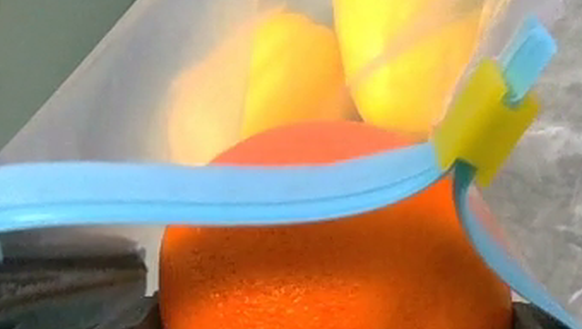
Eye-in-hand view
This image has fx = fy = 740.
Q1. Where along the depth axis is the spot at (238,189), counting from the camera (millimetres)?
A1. I'd say 119 millimetres.

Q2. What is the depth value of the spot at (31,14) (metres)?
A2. 0.401 metres.

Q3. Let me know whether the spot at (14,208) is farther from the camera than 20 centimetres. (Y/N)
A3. N.

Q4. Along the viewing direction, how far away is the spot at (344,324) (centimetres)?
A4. The depth is 11.8 centimetres.

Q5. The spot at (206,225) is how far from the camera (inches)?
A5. 5.1 inches from the camera.

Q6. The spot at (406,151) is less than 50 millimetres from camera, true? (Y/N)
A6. N.

